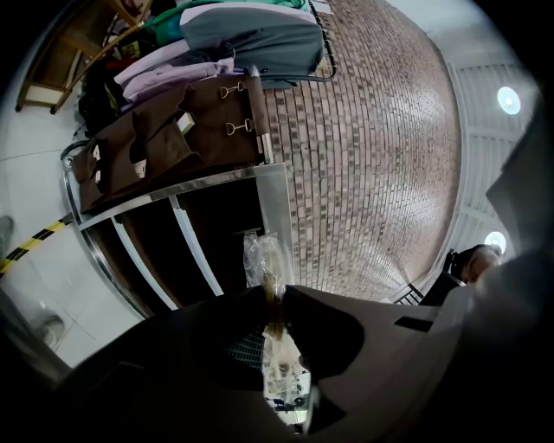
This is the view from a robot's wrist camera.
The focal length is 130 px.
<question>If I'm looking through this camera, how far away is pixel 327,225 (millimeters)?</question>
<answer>987</answer>
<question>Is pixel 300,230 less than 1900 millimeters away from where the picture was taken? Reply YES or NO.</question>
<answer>YES</answer>
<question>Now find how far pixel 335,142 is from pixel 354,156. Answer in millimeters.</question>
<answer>188</answer>
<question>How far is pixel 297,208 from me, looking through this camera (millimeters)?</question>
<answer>898</answer>
